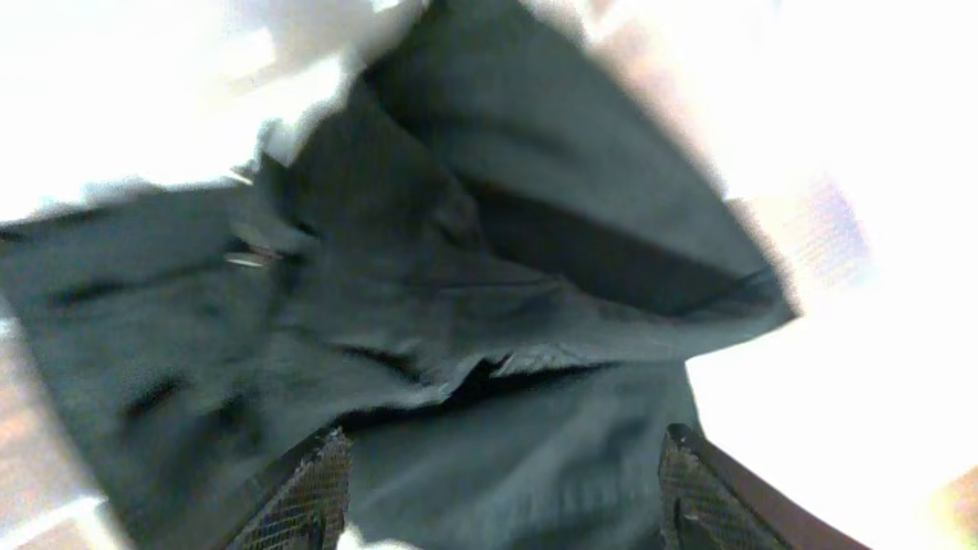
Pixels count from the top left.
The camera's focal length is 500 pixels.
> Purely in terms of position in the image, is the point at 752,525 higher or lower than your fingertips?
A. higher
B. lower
B
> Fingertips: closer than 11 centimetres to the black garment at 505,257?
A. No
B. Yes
A
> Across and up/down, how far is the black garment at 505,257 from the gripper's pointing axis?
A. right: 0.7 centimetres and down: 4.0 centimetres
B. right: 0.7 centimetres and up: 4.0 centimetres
A
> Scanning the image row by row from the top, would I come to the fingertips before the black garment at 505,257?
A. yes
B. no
B
